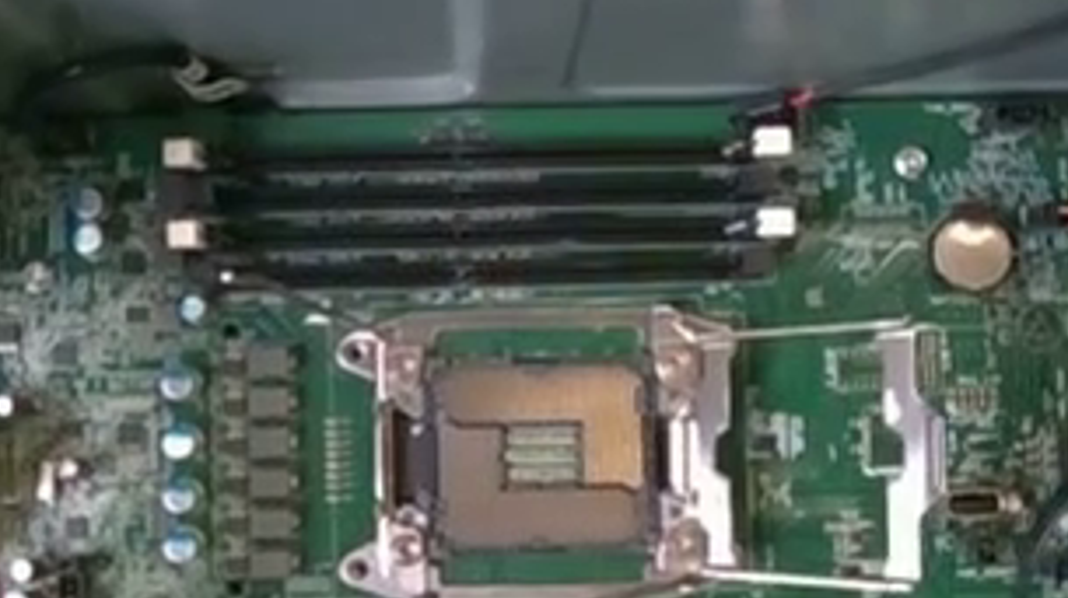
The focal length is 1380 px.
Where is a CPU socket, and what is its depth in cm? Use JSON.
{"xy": [548, 473], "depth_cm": 35.7}
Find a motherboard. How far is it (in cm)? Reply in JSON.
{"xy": [477, 484], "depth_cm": 35.5}
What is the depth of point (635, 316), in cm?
35.8
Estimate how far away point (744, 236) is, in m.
0.354
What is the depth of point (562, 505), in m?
0.355
